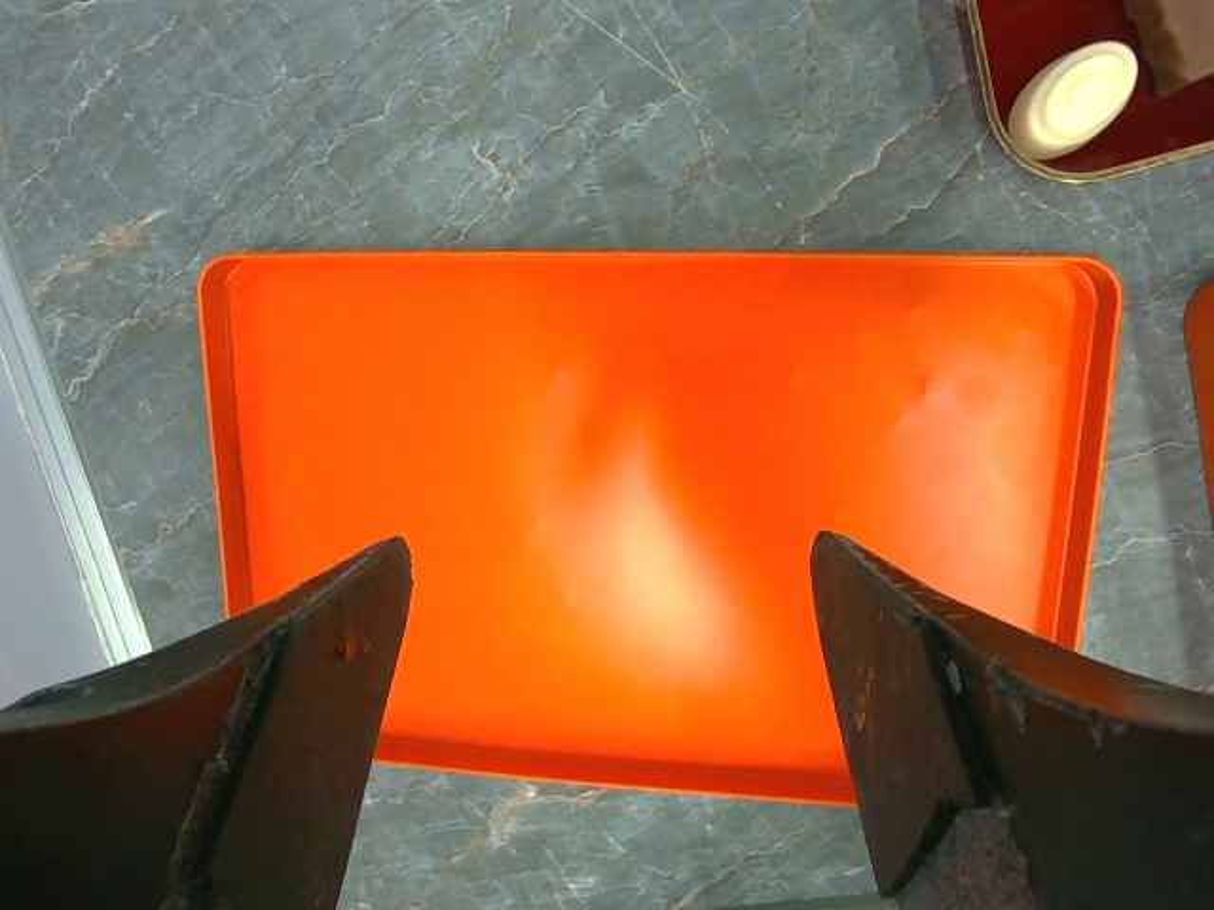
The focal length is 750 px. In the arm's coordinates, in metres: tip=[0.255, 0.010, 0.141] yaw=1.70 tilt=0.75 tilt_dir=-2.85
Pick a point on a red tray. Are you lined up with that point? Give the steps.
Red tray: at (609, 444)
Where the gripper would land, going straight down: (666, 459)
Gap right in the image ≈ -0.021 m
Gap up in the image ≈ 0.005 m
Image right, in the arm's axes = (cos(yaw), sin(yaw)) = (cos(1.70), sin(1.70)) = (-0.129, 0.992)
Image up, in the arm's axes = (-sin(yaw), cos(yaw)) = (-0.992, -0.129)
Move = gap right · image right + gap up · image up = -0.021 · (-0.129, 0.992) + 0.005 · (-0.992, -0.129) = (-0.002, -0.021) m
New position = tip + move = (0.255, 0.010) + (-0.002, -0.021) = (0.253, -0.011) m
Distance to move = √((-0.002)² + (-0.021)²) = 0.021 m
Lined up (within 0.02 m)? 0.021 ≥ 0.02, so no
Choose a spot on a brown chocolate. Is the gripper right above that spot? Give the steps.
Brown chocolate: at (1178, 38)
Where the gripper would land, going straight down: (666, 459)
Gap right in the image ≈ 0.152 m
Gap up in the image ≈ 0.130 m
Image right, in the arm's axes = (cos(yaw), sin(yaw)) = (cos(1.70), sin(1.70)) = (-0.129, 0.992)
Image up, in the arm's axes = (-sin(yaw), cos(yaw)) = (-0.992, -0.129)
Move = gap right · image right + gap up · image up = 0.152 · (-0.129, 0.992) + 0.130 · (-0.992, -0.129) = (-0.149, 0.134) m
New position = tip + move = (0.255, 0.010) + (-0.149, 0.134) = (0.106, 0.144) m
Distance to move = √((-0.149)² + 0.134²) = 0.200 m
Lined up (within 0.02 m)? 0.200 ≥ 0.02, so no
